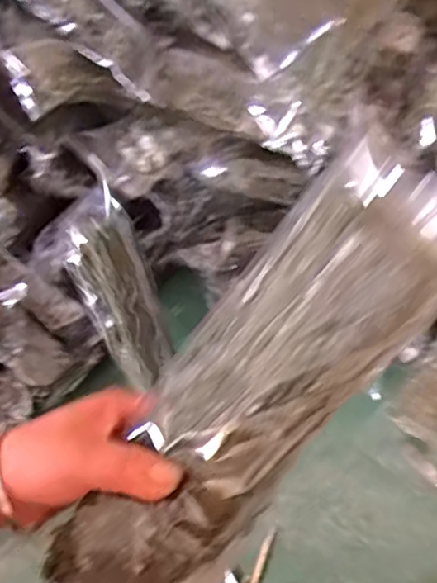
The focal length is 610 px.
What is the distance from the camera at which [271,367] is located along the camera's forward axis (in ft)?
0.935

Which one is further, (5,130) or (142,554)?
(5,130)

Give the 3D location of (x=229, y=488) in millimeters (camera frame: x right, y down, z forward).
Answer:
(5, 93, 280)

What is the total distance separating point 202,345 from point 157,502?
0.258 feet

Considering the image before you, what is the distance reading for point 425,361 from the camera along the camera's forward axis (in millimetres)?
703

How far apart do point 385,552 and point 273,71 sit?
52.2 cm

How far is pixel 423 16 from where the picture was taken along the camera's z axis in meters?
0.752

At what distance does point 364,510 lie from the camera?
25.97 inches

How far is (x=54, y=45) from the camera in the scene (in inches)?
23.08

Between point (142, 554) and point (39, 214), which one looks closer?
point (142, 554)

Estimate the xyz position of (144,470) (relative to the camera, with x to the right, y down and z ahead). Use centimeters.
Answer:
(-3.5, 8.5, 28.6)

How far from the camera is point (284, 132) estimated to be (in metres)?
0.638

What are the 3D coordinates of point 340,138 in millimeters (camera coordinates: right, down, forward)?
(128, -157, 655)

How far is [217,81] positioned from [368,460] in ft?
1.449

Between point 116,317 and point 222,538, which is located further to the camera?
point 116,317

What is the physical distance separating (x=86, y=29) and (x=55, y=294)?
0.281 m

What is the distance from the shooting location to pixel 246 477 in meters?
0.280

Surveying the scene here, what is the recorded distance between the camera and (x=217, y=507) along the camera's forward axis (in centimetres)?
27.9

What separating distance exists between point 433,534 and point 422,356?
0.657 feet

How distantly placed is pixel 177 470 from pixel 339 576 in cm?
43.7

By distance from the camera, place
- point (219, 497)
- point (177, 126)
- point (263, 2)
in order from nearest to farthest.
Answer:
point (219, 497)
point (263, 2)
point (177, 126)

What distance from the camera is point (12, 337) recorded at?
688 mm

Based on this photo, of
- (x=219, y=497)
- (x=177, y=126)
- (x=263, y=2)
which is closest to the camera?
(x=219, y=497)
